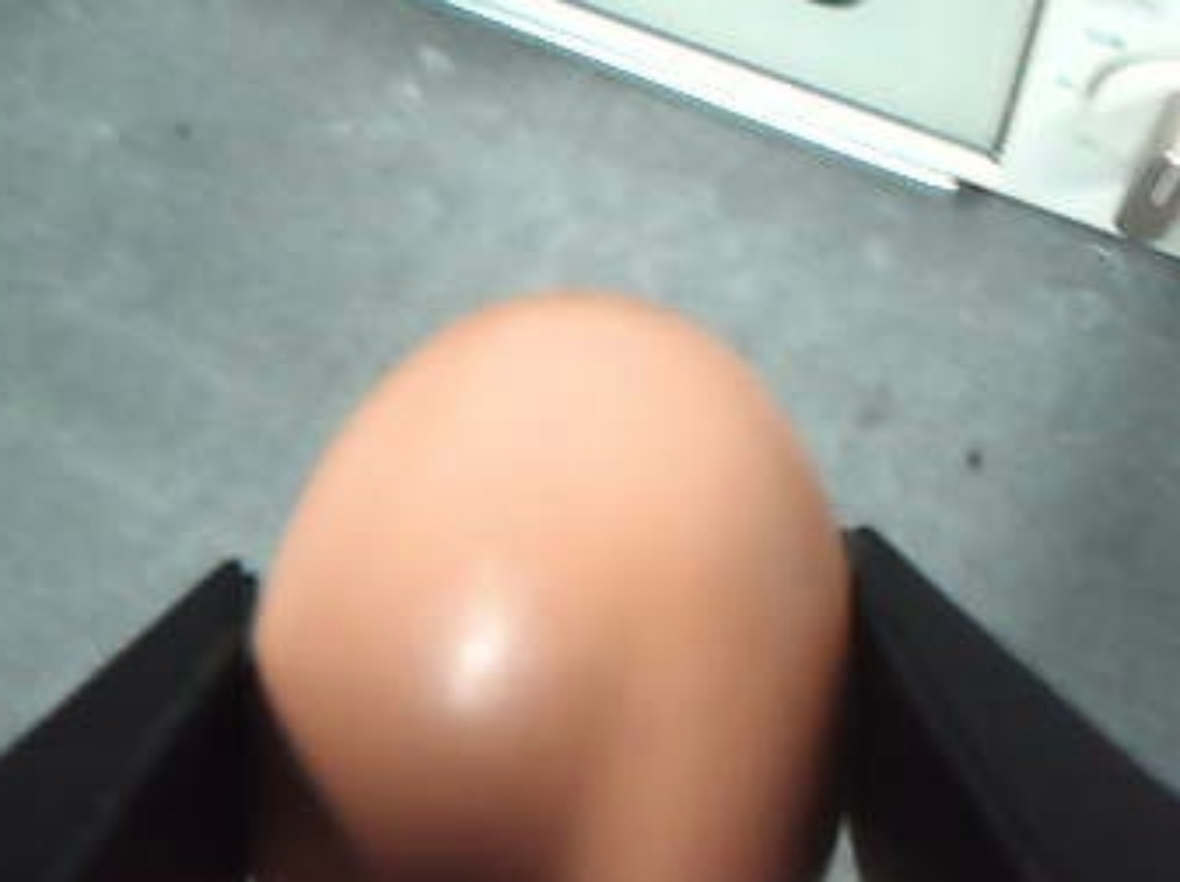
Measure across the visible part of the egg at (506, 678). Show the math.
Actual span: about 3.7 cm
Endpoints: (260, 678), (842, 678)
Apparent span = 842 - 260 = 582 px
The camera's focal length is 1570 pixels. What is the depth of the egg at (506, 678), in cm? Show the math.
Depth = focal length * actual span / apparent span = 1570 * 3.7 / 582 = 10.0 cm
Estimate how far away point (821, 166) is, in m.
0.39
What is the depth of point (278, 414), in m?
0.38
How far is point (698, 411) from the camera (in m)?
0.10
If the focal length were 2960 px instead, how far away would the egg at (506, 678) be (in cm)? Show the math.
Depth = focal length * actual span / apparent span = 2960 * 3.7 / 582 = 18.8 cm
